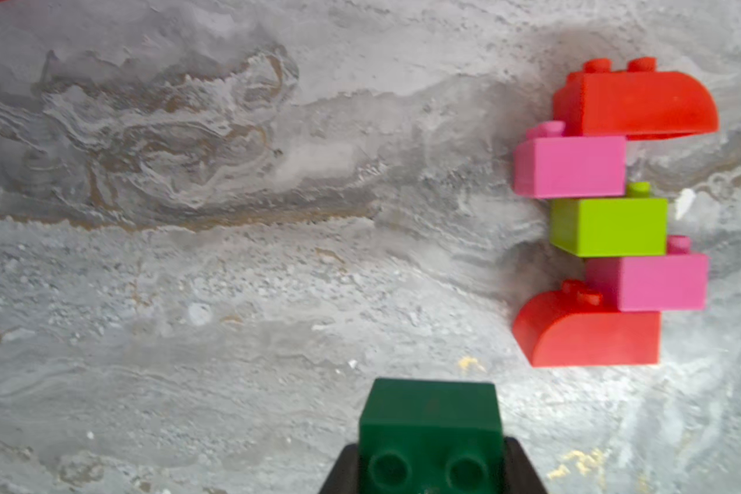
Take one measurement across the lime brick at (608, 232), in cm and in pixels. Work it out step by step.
True size ~ 1.9 cm
Edges: (608, 198), (609, 256)
Apparent size = sqrt((609 - 608)**2 + (256 - 198)**2) = 58 px
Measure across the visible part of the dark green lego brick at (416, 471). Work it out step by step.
True size ~ 3.0 cm
Edges: (360, 469), (500, 475)
Apparent size = sqrt((500 - 360)**2 + (475 - 469)**2) = 140 px
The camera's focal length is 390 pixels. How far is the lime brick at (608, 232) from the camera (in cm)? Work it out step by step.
Depth = focal length * true size / apparent size = 390 * 1.9 / 58 = 12.8 cm
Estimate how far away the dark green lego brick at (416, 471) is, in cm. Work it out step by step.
Depth = focal length * true size / apparent size = 390 * 3.0 / 140 = 8.4 cm
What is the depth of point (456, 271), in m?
0.17
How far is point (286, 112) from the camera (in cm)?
16.1
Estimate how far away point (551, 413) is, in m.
0.18
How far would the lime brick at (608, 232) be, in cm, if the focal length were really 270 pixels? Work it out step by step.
Depth = focal length * true size / apparent size = 270 * 1.9 / 58 = 8.8 cm
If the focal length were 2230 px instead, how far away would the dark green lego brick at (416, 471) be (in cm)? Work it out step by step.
Depth = focal length * true size / apparent size = 2230 * 3.0 / 140 = 47.8 cm
